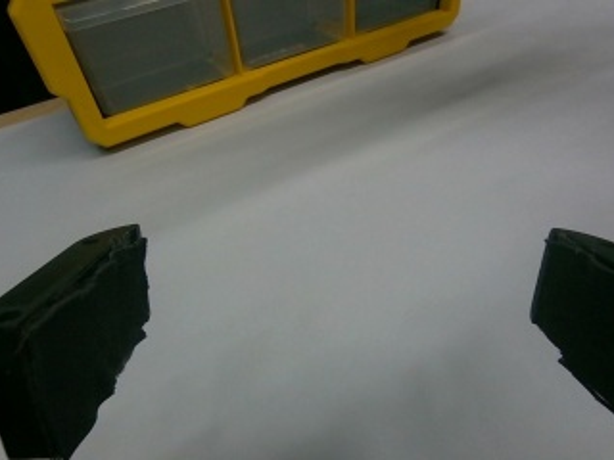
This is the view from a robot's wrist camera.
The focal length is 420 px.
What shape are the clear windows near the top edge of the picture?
They look roughly rectangular.
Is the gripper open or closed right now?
The gripper is open, with a wide gap between its two fingers.
Determine whether the spot at <565, 39> is located at a distance greater than 200 mm from the camera. True or false?
true
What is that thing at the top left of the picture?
It looks like a yellow-framed storage organizer with clear compartments.
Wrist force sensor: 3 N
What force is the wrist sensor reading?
3 N
I need the actual distance from the spot at <302, 169> to the organizer at pixel <181, 91>, not the on-screen one.
135 mm
Of the organizer at pixel <181, 91> and the spot at <131, 33>, is the latter farther from the camera? True or false?
false
Determine whether the spot at <520, 121> is positioned farther from the camera than the spot at <543, 422>. True or false?
true
